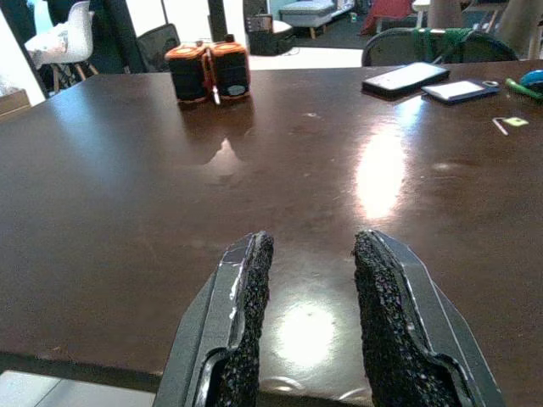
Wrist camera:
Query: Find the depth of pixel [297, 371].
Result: ~20.1 centimeters
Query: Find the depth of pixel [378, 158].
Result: ~39.4 centimeters
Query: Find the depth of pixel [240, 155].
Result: ~43.2 centimeters
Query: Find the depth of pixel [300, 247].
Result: ~28.7 centimeters
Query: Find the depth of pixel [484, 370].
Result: ~6.3 centimeters
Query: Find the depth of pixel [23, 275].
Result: ~29.3 centimeters
